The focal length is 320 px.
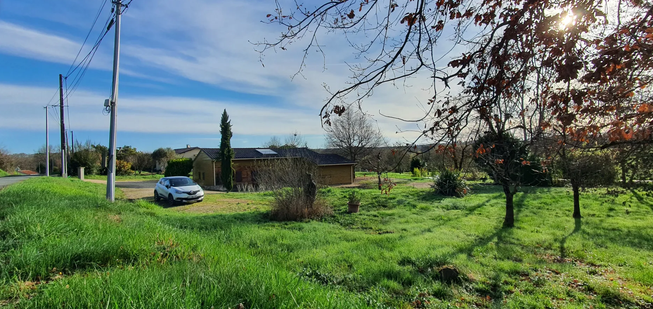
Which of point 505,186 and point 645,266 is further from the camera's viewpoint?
point 505,186

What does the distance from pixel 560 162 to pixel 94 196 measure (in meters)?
15.5

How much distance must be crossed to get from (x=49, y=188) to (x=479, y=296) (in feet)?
46.6

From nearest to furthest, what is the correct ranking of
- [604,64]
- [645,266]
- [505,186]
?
[604,64] → [645,266] → [505,186]

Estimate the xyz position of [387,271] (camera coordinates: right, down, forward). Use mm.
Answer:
(1053, 2012, 5429)

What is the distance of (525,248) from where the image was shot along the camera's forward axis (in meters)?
7.58

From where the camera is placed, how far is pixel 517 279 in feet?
17.7

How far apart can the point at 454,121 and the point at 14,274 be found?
454 cm

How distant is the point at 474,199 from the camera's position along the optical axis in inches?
606

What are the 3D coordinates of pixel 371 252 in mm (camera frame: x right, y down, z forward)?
(958, 2075, 6665)

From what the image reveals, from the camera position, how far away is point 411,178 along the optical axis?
29350mm

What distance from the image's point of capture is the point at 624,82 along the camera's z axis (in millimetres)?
3887

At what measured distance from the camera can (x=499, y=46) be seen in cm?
322

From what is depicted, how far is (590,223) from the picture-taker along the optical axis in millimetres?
10137

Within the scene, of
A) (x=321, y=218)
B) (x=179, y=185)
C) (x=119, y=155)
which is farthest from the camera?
(x=119, y=155)

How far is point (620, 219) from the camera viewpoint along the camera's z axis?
10.6 metres

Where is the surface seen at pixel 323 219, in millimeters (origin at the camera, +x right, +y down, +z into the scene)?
(-114, 2383, 11608)

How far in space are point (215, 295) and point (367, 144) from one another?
106 ft

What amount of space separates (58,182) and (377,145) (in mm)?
26031

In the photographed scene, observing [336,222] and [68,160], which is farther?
[68,160]

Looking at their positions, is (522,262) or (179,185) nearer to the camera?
(522,262)

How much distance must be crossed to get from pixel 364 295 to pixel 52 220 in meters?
5.00

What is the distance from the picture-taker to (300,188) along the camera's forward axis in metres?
12.0
